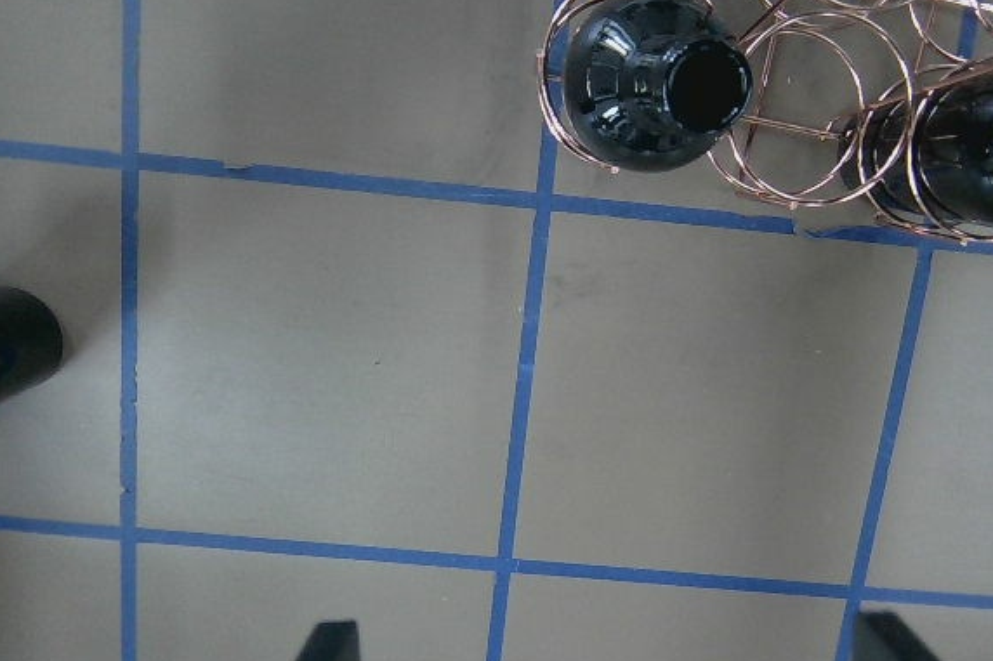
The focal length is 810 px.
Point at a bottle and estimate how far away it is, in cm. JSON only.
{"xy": [658, 77], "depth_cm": 23.3}
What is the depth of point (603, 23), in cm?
31.1
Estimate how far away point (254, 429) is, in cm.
51.2
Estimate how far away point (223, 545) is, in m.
0.528
